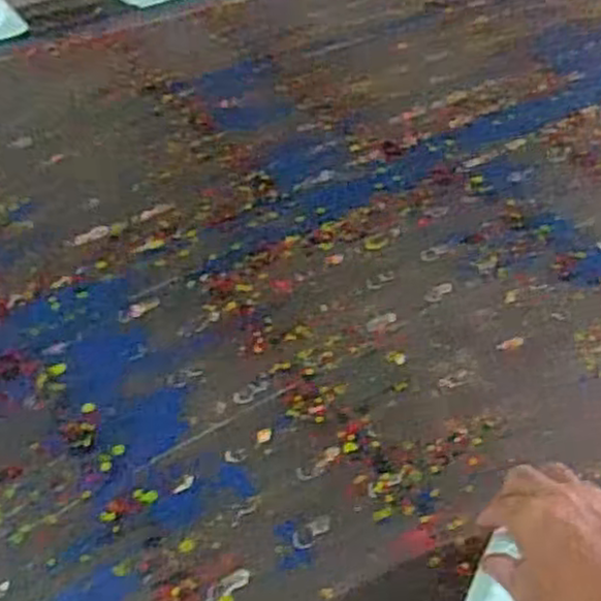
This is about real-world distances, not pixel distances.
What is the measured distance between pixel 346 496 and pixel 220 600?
0.130 m

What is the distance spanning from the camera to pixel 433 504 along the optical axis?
1.977ft

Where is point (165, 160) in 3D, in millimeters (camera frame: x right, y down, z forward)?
(-156, -163, 943)

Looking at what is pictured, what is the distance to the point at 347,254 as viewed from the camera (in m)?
0.825

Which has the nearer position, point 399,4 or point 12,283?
point 12,283

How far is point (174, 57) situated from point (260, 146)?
25.3 cm

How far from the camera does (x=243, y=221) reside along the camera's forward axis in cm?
86.1

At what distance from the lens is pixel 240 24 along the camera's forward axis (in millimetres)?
1204

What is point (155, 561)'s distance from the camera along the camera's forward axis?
576 millimetres

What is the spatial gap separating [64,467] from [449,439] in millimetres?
327

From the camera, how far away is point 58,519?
60.5 centimetres

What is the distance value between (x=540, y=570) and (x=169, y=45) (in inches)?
36.90

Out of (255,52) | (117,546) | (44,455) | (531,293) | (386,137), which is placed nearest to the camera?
(117,546)

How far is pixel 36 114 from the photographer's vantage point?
100.0 centimetres

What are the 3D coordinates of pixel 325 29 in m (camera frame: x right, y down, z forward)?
(0.044, -0.408, 1.195)

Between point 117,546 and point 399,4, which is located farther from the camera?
point 399,4

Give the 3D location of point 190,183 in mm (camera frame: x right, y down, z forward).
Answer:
(-123, -132, 911)

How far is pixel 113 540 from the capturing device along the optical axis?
0.589 meters

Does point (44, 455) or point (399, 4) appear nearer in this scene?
point (44, 455)

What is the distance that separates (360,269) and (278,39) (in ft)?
1.654

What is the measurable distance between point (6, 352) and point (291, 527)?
32.3cm

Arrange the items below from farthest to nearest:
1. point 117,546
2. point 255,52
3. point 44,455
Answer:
point 255,52, point 44,455, point 117,546

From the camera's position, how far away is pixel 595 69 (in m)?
1.113
